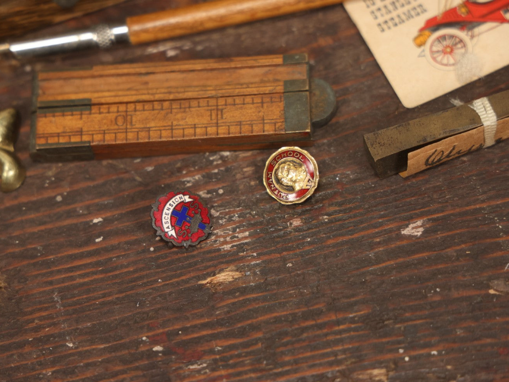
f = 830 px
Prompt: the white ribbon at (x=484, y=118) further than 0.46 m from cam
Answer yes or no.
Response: No

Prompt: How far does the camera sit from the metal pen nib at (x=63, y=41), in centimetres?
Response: About 23.9 cm.

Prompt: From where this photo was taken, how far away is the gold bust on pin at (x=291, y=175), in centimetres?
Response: Estimated at 22.1 cm.

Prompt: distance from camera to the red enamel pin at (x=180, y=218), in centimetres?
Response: Approximately 22.1 cm.

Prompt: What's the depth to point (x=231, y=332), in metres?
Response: It's roughly 0.214 m from the lens.

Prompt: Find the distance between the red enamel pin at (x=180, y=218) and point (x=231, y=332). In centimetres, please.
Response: My estimate is 3.3 cm.

